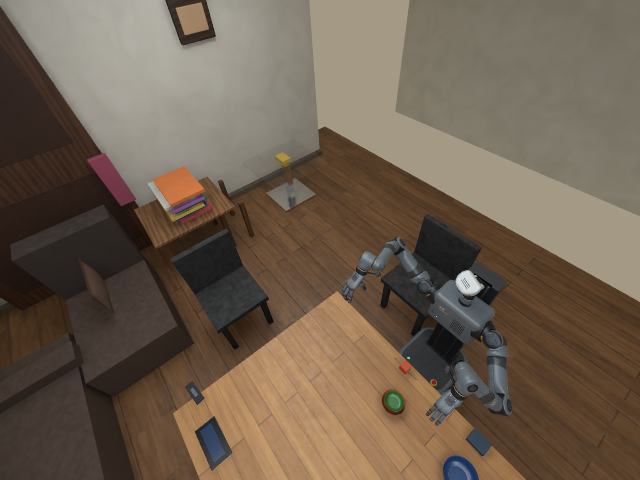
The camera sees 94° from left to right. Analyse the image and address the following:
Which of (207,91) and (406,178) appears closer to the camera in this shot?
(207,91)

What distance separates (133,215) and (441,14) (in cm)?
475.2

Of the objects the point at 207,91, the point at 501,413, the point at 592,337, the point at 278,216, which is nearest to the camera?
the point at 501,413

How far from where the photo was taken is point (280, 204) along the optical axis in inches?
156.82

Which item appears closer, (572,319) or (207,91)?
(572,319)

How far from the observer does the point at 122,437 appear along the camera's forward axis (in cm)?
231.7

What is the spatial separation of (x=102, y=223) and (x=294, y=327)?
1930mm

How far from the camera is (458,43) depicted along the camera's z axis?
411.2 cm

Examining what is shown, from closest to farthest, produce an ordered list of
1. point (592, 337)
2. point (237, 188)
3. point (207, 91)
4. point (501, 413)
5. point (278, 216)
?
point (501, 413)
point (592, 337)
point (207, 91)
point (278, 216)
point (237, 188)

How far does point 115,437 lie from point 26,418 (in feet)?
1.963

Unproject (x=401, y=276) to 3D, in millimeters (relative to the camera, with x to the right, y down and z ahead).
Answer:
(706, 316, 2584)

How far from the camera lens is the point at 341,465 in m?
1.514

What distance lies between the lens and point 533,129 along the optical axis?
3921mm

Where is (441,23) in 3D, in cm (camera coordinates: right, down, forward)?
(169.2, -301.5, 415.5)

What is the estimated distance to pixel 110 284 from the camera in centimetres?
284.1

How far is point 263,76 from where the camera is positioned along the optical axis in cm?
351.1

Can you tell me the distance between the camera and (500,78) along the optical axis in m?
3.925

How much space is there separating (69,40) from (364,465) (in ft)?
11.820

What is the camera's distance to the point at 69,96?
2.546 metres

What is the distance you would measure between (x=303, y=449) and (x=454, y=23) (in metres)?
5.082

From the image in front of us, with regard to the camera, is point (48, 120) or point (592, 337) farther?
point (592, 337)

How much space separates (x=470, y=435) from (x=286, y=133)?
151.28 inches

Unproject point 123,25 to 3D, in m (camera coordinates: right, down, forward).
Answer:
(-1.651, -1.802, 2.507)
